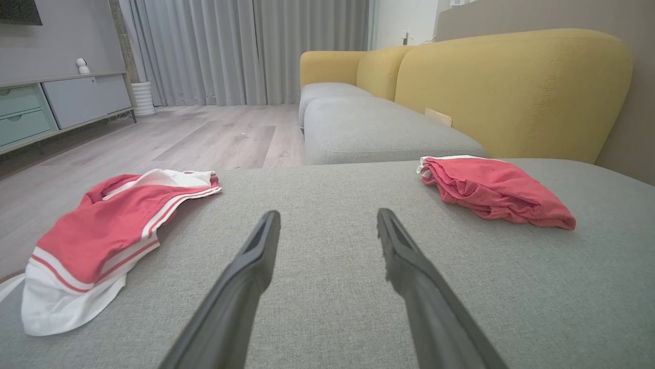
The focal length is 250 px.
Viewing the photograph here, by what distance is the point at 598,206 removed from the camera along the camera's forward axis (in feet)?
1.195

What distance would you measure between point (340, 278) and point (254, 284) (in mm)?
186

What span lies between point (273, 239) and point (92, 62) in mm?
3634

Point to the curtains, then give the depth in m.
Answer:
[230,50], 3.401 m

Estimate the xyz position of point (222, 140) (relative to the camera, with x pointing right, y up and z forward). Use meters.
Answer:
(-0.854, 0.446, 2.033)

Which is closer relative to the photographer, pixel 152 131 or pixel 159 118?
pixel 152 131

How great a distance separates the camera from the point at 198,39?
329.9 centimetres

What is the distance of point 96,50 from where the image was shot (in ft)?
8.126

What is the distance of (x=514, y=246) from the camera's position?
0.935ft

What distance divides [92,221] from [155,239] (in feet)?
0.214

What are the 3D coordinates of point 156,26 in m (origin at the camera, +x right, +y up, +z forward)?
(-2.266, 2.244, 3.194)

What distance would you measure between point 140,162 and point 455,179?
189.0 centimetres

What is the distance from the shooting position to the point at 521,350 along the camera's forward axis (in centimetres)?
19.6

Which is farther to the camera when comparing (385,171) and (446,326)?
(385,171)

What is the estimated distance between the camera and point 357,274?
252mm

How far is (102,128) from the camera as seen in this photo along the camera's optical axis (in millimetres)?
2432

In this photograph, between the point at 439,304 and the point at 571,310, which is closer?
the point at 439,304

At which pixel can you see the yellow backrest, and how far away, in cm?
[511, 87], 74.1 cm

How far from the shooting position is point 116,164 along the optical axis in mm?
1562
